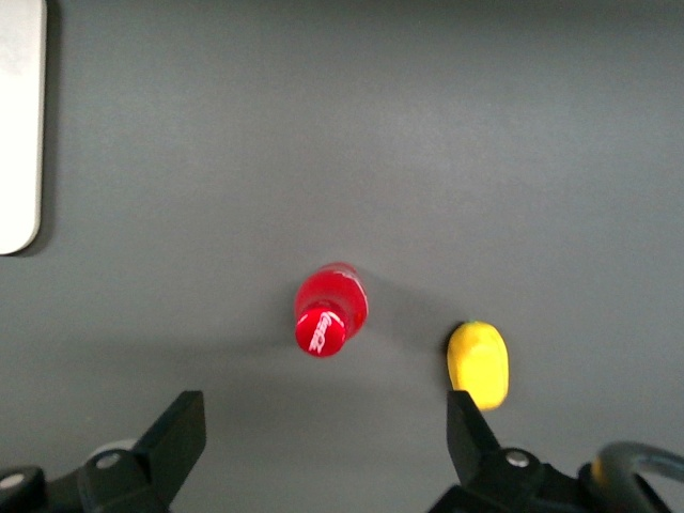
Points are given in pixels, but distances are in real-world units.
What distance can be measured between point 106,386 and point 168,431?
0.354 meters

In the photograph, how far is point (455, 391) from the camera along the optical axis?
0.136 meters

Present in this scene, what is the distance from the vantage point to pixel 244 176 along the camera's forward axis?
1.282ft

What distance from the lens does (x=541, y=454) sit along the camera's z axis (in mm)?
399

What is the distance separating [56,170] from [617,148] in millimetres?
536

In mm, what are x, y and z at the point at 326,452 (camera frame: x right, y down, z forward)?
(-20, 192, 402)

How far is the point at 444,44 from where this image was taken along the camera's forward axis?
1.255 feet

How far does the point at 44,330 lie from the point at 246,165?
10.15 inches

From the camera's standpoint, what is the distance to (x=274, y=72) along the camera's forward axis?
0.386m

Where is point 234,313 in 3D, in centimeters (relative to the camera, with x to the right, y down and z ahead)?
(-10.9, 5.5, 39.7)

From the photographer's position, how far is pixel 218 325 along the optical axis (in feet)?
1.305

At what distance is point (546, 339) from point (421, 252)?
147 mm

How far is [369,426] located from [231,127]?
0.317 meters

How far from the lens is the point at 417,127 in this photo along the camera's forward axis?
0.386 m

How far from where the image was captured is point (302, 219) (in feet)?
1.286

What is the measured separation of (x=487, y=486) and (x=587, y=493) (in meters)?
0.024

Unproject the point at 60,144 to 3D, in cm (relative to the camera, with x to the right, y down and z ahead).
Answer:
(-27.6, -10.8, 39.2)

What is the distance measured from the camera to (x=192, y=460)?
0.420 ft
